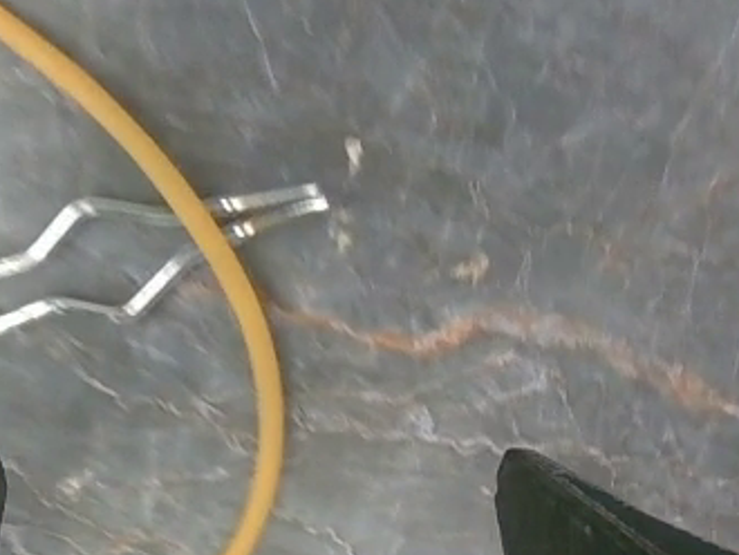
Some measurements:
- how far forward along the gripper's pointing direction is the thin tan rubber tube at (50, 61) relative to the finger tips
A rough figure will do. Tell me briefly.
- 13cm ahead.
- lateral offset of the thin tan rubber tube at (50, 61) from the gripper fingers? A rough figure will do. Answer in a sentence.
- It's 5cm left.
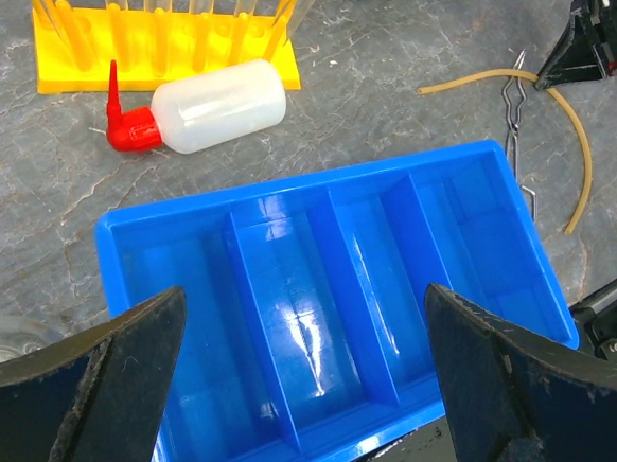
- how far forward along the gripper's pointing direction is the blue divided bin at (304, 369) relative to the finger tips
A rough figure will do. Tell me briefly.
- 6cm ahead.
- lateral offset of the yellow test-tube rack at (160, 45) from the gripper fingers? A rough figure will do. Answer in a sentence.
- It's 12cm left.
